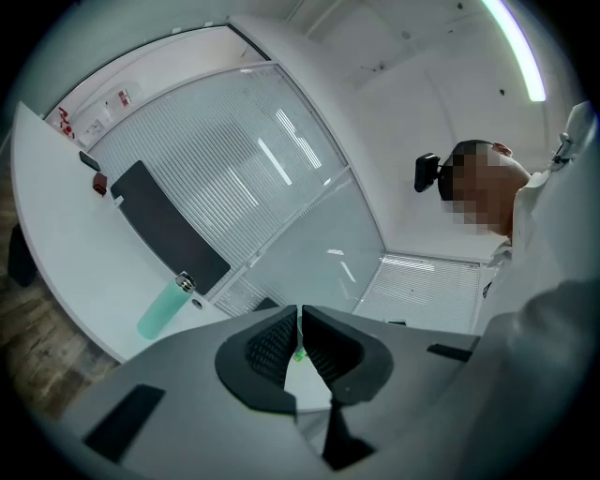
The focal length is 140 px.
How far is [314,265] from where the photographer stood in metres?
1.128

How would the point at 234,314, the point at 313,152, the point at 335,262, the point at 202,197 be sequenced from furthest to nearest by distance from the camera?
the point at 335,262 > the point at 313,152 > the point at 234,314 > the point at 202,197

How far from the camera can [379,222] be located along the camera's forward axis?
1.595 metres

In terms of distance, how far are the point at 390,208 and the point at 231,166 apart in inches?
74.16

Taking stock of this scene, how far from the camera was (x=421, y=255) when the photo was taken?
142.3 cm

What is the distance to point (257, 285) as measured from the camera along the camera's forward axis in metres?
0.887

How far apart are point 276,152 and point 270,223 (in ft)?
1.691

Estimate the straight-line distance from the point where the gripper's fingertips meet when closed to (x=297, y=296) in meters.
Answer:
1.030

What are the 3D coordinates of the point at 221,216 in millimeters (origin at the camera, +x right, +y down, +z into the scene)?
(-452, -130, 761)

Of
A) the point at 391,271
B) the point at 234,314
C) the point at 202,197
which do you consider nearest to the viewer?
the point at 202,197

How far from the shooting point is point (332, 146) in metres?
1.191

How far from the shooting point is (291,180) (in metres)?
0.987

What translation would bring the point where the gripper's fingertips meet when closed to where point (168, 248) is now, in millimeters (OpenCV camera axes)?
(-686, 1, 468)

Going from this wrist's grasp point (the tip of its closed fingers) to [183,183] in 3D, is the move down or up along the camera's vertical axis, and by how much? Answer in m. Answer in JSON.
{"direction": "up", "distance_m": 0.360}

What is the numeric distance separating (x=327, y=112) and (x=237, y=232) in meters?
1.395

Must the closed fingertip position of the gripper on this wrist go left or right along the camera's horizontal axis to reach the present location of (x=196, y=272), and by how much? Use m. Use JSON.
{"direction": "left", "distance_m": 0.568}

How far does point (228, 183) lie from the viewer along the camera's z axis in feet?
2.517

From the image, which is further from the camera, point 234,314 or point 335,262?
point 335,262

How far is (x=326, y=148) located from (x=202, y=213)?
1136 mm

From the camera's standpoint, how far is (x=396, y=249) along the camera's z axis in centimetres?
172.4

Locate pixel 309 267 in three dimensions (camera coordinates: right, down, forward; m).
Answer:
(0.083, 0.232, 1.104)

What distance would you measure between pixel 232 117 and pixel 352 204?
124.7 centimetres

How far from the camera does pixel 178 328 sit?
0.340 m

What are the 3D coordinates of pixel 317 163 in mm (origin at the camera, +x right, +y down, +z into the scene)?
(151, -631, 1107)

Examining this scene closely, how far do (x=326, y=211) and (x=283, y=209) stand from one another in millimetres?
396

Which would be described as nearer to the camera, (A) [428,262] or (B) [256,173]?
(B) [256,173]

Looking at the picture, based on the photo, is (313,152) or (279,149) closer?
(279,149)
